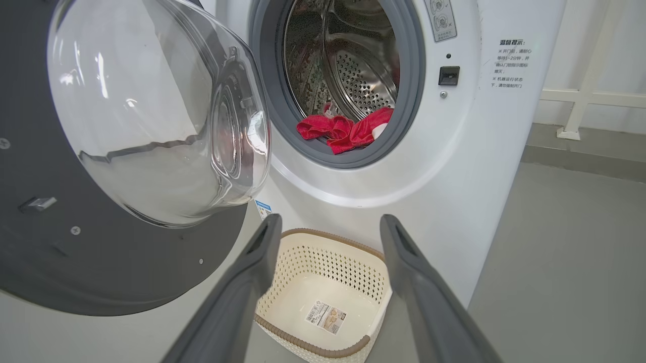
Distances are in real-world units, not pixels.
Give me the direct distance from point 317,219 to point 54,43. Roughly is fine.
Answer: About 50 centimetres.
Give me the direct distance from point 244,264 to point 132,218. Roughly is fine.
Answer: About 24 centimetres.
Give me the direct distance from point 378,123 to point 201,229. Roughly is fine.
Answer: About 36 centimetres.
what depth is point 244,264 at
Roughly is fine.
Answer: About 8 centimetres.
